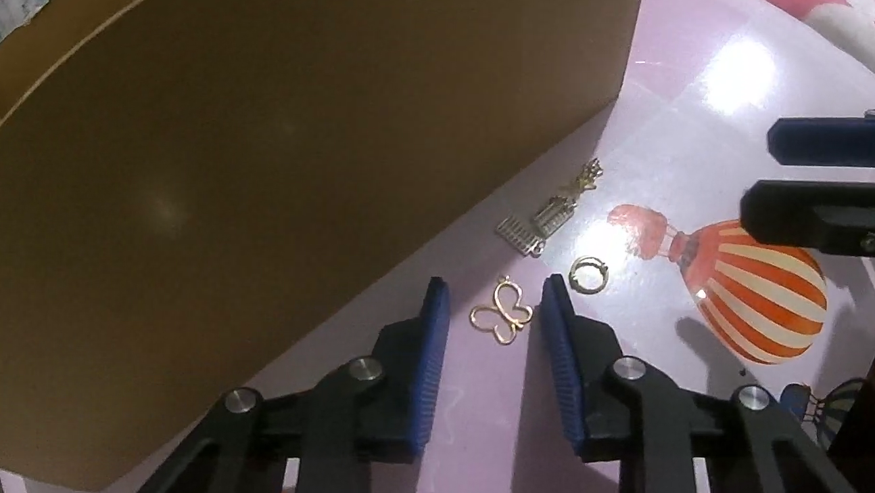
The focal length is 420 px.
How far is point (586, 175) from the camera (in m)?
0.155
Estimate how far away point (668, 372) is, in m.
0.110
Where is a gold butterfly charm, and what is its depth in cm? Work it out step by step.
Position in the image: (510, 321)
Edges: (487, 332), (521, 289)
Apparent size = √((521 − 487)² + (332 − 289)²) = 55 px
Actual size ≈ 1.7 cm
Depth = focal length × actual size ÷ apparent size = 420 × 1.7 ÷ 55 = 13.0 cm
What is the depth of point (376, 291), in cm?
13.0
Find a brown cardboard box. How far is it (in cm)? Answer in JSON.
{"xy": [307, 67], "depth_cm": 6.4}
